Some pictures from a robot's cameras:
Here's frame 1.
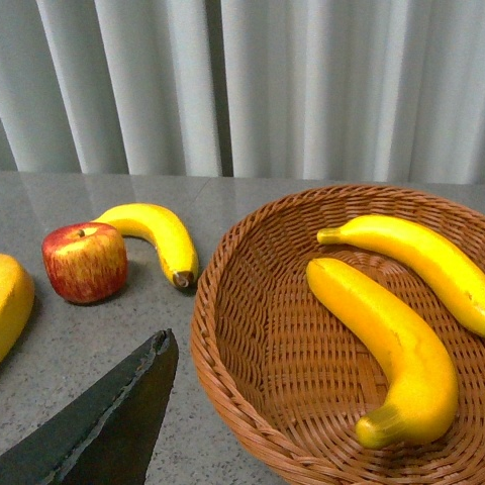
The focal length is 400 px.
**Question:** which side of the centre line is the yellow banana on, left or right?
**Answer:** left

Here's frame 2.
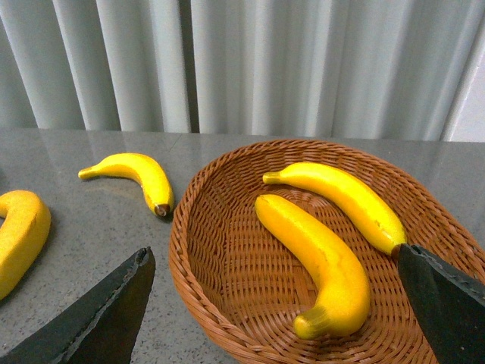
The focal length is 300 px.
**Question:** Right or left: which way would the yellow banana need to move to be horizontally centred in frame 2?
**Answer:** left

